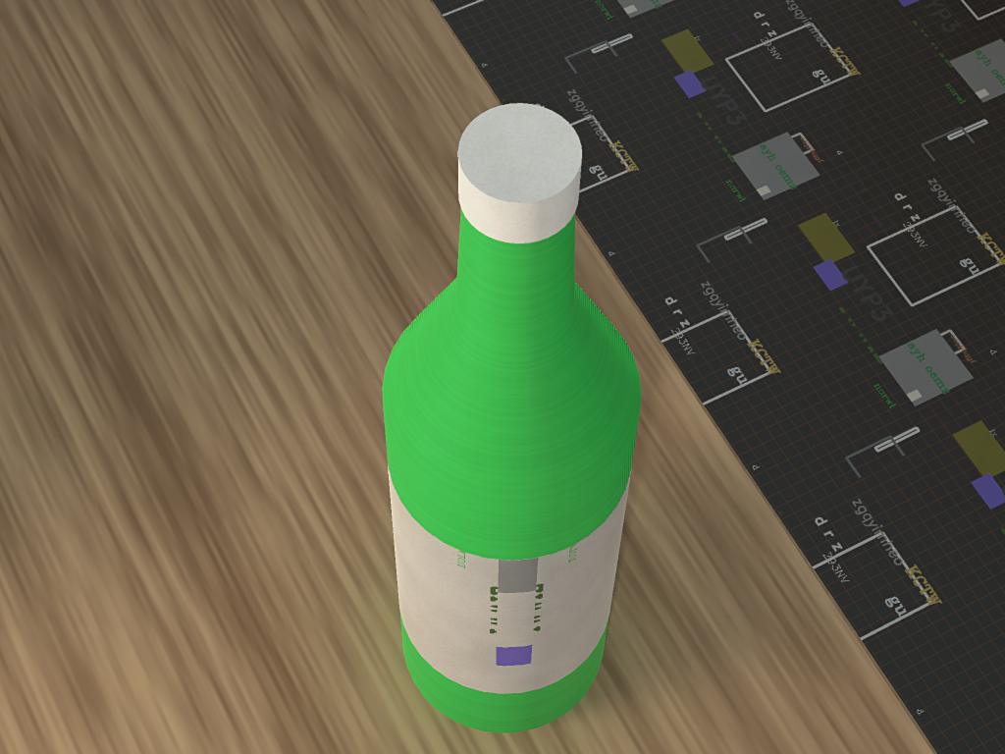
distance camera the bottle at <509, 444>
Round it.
The camera is separated from the bottle at <509, 444> by 53 cm.
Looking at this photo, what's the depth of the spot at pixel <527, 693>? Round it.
The scene depth at the spot at pixel <527, 693> is 67 cm.
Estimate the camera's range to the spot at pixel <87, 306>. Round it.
The spot at pixel <87, 306> appears at a camera distance of 80 cm.
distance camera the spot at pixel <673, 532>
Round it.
The camera sees the spot at pixel <673, 532> at a depth of 75 cm.
